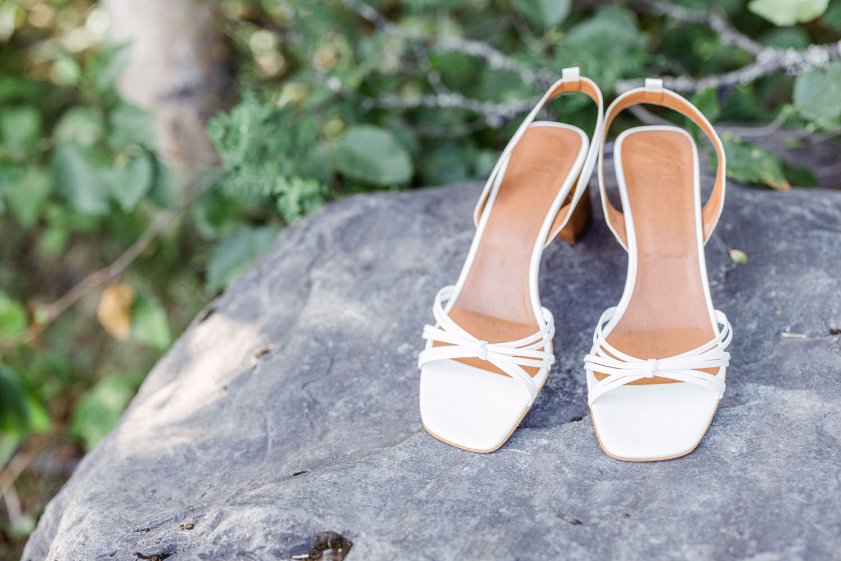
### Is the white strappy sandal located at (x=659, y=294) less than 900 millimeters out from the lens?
Yes.

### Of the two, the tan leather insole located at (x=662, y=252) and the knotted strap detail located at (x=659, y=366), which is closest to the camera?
knotted strap detail

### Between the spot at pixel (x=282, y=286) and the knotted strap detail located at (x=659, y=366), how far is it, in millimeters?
287

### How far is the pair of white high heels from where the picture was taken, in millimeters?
446

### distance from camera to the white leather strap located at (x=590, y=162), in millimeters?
470

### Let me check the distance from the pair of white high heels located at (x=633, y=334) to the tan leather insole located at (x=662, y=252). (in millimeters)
68

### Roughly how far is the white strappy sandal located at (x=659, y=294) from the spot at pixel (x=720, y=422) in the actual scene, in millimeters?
97

